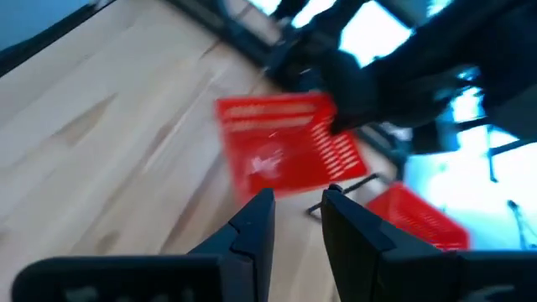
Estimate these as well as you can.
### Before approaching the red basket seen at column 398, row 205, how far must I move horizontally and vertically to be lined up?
right 184 millimeters, down 170 millimeters

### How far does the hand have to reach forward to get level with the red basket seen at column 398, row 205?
271 millimeters

